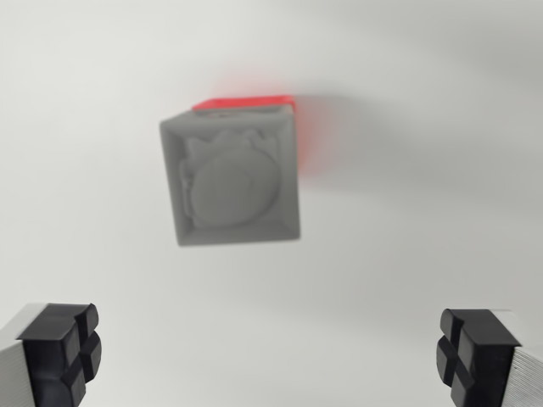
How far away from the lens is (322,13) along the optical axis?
26.0cm

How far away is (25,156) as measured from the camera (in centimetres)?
28.7

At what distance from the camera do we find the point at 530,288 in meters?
0.31

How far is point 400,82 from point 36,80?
229 millimetres

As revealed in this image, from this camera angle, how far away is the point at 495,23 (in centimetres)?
26.0

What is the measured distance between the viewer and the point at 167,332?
0.32 meters

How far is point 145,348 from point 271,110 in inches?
8.40

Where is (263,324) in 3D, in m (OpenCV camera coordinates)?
(-0.011, 0.088, 0.318)

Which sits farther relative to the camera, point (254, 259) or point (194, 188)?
point (254, 259)

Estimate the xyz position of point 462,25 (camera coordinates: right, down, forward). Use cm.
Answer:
(11.1, -10.8, 26.0)

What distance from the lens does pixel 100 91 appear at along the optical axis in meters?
0.28

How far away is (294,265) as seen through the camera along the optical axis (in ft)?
1.00

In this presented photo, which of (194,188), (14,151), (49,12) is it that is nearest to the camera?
(194,188)

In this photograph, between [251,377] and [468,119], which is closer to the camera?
[468,119]

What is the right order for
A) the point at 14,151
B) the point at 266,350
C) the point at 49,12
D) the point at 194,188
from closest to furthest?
the point at 194,188, the point at 49,12, the point at 14,151, the point at 266,350

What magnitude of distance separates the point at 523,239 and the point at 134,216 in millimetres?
267

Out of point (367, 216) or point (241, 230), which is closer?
point (241, 230)

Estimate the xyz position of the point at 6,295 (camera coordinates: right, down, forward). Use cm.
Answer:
(-19.8, 6.6, 31.6)

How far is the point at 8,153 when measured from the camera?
286mm

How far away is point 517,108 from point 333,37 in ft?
0.41

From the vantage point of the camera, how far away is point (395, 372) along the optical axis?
1.073 feet

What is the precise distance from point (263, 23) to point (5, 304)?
27.1cm

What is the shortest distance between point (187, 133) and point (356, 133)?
0.14m
